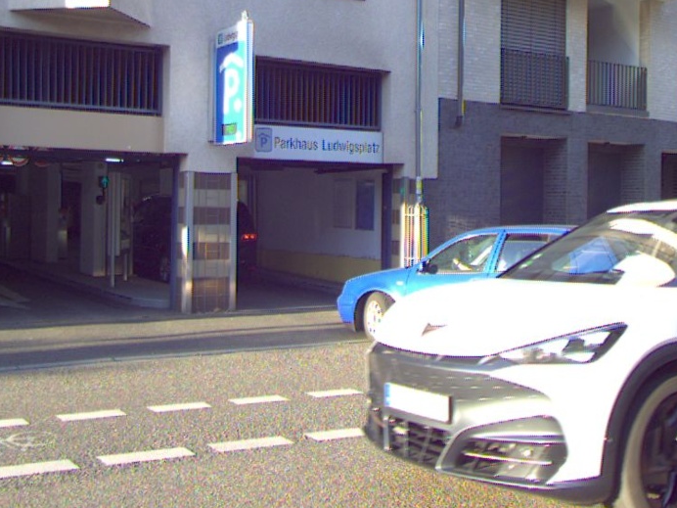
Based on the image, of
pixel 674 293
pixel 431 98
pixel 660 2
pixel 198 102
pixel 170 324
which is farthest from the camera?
pixel 660 2

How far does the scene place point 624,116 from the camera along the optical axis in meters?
19.4

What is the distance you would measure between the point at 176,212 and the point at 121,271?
12.2ft

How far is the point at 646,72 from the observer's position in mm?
19726

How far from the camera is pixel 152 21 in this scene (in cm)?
1360

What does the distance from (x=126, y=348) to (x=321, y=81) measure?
6608 mm

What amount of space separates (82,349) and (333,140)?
6449mm

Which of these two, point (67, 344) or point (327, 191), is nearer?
point (67, 344)

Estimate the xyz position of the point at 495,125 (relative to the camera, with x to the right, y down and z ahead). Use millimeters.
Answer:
(2927, -2300, 17874)

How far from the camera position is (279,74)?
16.8 m

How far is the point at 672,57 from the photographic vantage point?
20.1 meters

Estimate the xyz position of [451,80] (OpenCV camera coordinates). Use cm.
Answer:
(197, -292, 1674)

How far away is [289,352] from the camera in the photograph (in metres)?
10.5

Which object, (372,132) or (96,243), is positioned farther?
(96,243)

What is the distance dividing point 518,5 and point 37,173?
10695 millimetres

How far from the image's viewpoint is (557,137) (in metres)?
18.5

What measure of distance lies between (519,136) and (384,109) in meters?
3.72

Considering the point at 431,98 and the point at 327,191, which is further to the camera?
the point at 327,191

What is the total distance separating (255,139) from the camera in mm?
14848

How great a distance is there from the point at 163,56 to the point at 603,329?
10417 millimetres

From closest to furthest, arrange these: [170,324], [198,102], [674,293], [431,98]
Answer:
[674,293]
[170,324]
[198,102]
[431,98]

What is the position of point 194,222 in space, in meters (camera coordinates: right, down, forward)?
(-2.13, -0.45, 14.15)

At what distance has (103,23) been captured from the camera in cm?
1319
